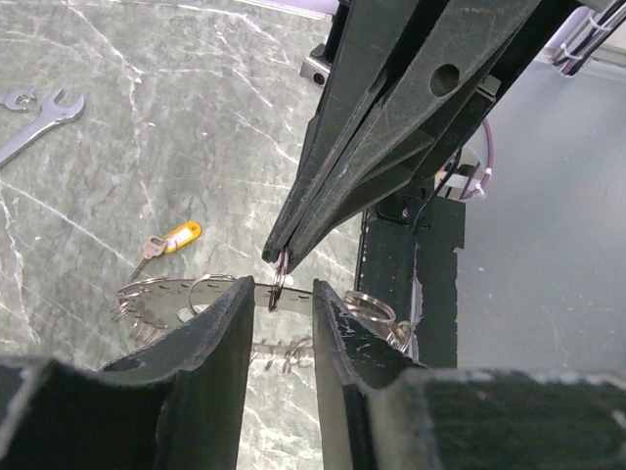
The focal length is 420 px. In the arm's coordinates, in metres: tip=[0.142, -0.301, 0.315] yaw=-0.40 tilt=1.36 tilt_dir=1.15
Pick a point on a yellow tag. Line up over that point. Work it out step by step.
Yellow tag: pixel (184, 234)
Going straight down, the gripper lands at: (255, 394)
Gap right in the image ≈ -0.090 m
Gap up in the image ≈ 0.164 m
Image right, in the arm's axes = (cos(yaw), sin(yaw)) = (cos(-0.40), sin(-0.40)) = (0.921, -0.389)
Image up, in the arm's axes = (-sin(yaw), cos(yaw)) = (0.389, 0.921)
Move = gap right · image right + gap up · image up = -0.090 · (0.921, -0.389) + 0.164 · (0.389, 0.921) = (-0.019, 0.186) m
Target = tip + move = (0.142, -0.301) + (-0.019, 0.186) = (0.123, -0.115) m
Length of the move = √((-0.019)² + 0.186²) = 0.187 m
Lined up already (within 0.02 m)? 0.187 ≥ 0.02, so no
